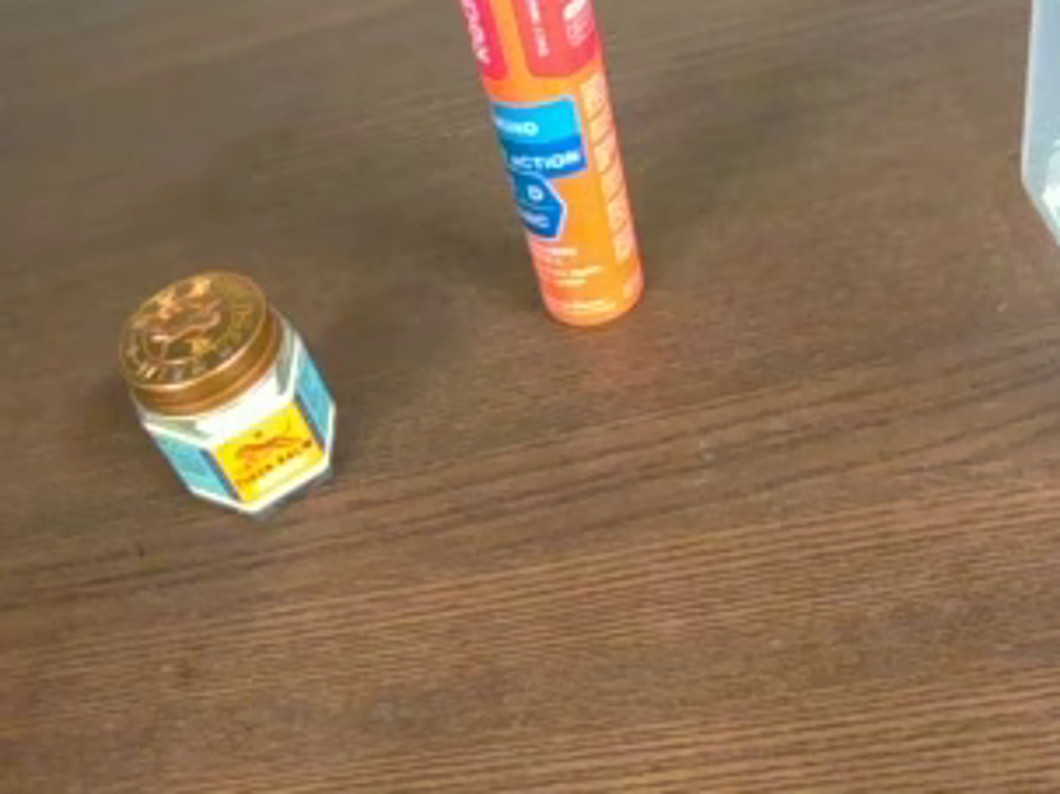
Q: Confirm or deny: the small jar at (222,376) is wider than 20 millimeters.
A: Yes.
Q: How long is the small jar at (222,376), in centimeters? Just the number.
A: 5.9
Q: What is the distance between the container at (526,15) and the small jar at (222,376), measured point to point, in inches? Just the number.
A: 4.1
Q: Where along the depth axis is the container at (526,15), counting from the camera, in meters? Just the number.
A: 0.239
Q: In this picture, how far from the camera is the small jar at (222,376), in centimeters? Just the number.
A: 26.2
